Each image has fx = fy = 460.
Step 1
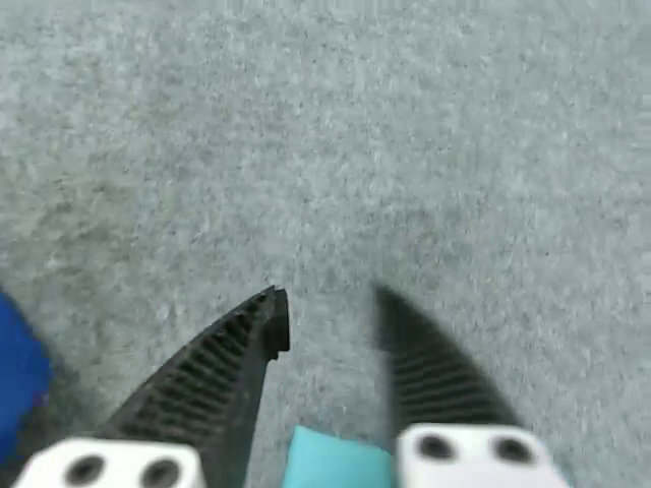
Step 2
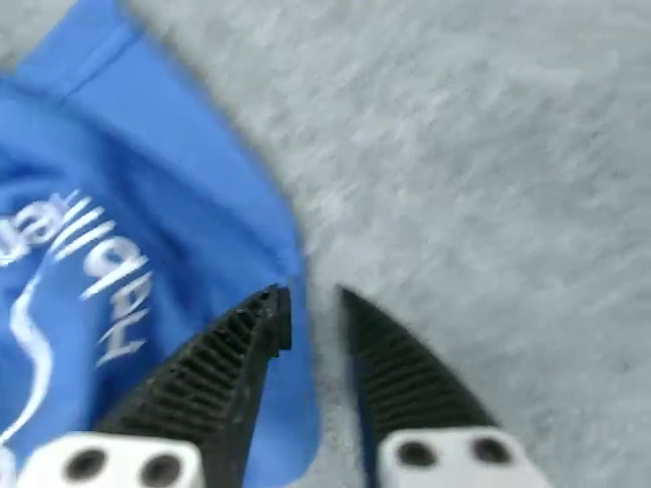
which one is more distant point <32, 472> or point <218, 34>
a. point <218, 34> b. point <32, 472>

a

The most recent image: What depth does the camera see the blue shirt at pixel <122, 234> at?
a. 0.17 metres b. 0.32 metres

a

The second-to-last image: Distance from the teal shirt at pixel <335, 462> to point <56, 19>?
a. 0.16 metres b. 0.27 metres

b

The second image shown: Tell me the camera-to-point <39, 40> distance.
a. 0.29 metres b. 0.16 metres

b

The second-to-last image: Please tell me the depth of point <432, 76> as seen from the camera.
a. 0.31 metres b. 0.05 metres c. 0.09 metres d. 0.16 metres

a

